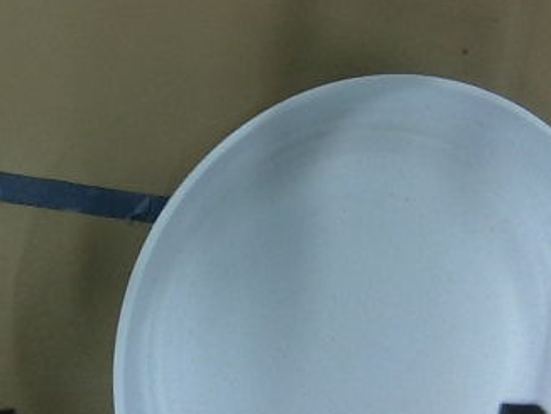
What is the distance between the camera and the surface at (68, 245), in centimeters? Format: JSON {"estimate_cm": 26.8}
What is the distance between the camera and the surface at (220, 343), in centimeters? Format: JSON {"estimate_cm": 28.4}
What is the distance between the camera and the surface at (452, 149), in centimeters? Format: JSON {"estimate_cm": 29.9}
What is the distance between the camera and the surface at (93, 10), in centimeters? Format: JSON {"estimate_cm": 26.3}
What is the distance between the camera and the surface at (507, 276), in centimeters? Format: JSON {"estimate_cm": 31.5}
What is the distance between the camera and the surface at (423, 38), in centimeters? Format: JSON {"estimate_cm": 30.1}
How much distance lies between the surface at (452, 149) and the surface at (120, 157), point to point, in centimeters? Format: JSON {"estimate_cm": 12.3}
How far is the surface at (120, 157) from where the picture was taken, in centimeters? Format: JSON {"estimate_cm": 27.1}
